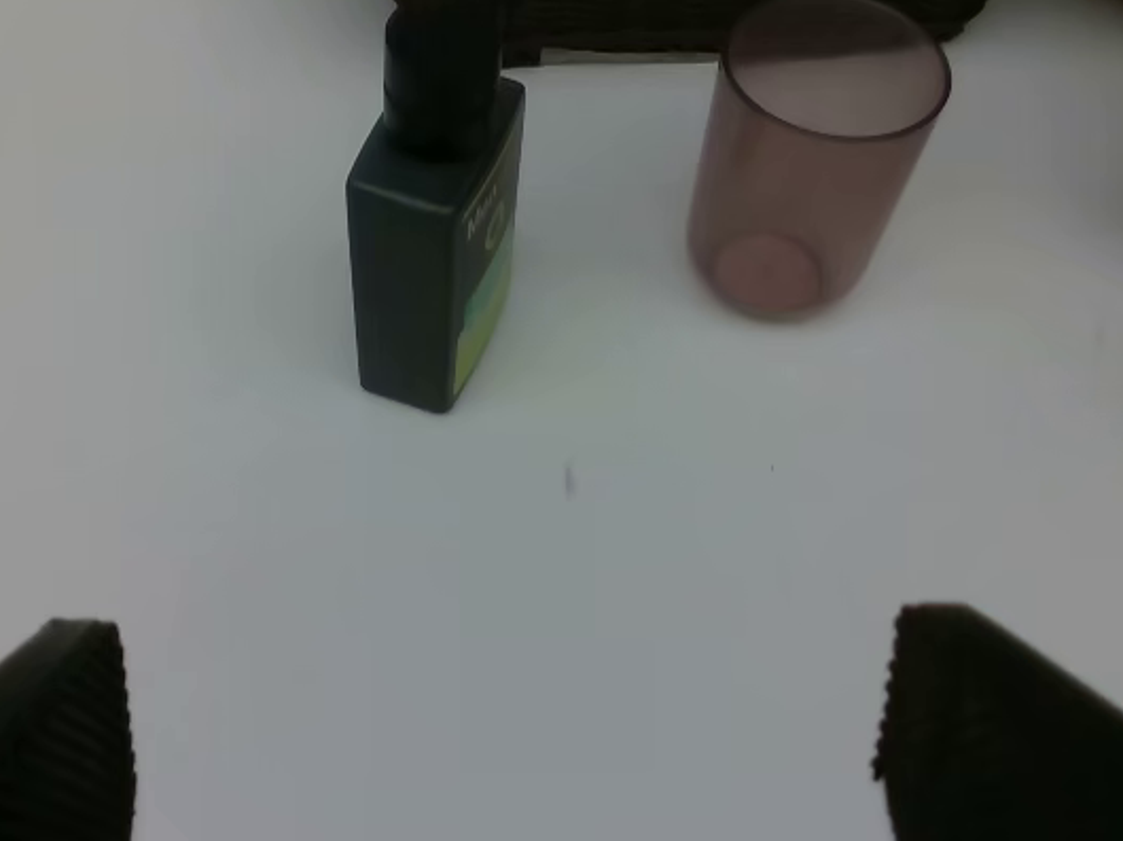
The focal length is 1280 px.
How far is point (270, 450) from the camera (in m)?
0.414
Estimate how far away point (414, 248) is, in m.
0.354
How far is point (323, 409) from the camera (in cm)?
42.4
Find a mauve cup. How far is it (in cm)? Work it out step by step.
Position in the image: (833, 83)
Edges: (726, 299), (870, 1)
Size in the image = √((870 - 726)² + (299 - 1)²) = 331 px
Real size ≈ 10.7 cm
Depth = focal length × real size / size in the image = 1280 × 10.7 / 331 = 41.4 cm
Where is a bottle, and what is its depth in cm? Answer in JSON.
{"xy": [439, 164], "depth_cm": 34.7}
